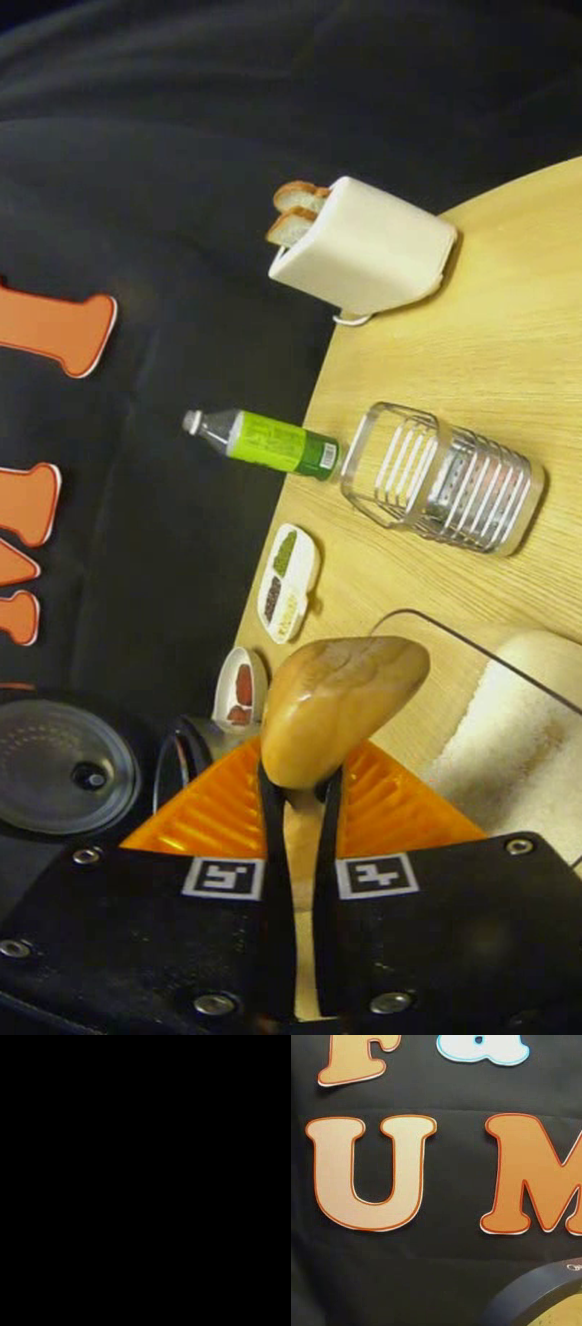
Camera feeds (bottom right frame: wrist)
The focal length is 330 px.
Prompt: What distance is pixel (465, 1160) from the camera at?
[A] 36.3cm
[B] 18.3cm
[C] 72.0cm
[D] 143.0cm
Response: C

Prompt: Give me the depth of pixel (385, 1096).
[A] 26.0cm
[B] 43.9cm
[C] 124.3cm
[D] 73.8cm
Response: D

Prompt: Is pixel (506, 1138) further back in the scene than pixel (571, 1263)?
[A] No
[B] Yes
Response: B

Prompt: What's the distance to pixel (431, 1249) from the camera position?
[A] 34.9cm
[B] 74.8cm
Response: B

Prompt: How far away from the viewer does pixel (418, 1169) sit?
[A] 107.0cm
[B] 73.1cm
Response: B

Prompt: Distance of pixel (485, 1101) from the lens?
[A] 72.0cm
[B] 344.2cm
[C] 157.4cm
[D] 32.9cm
Response: A

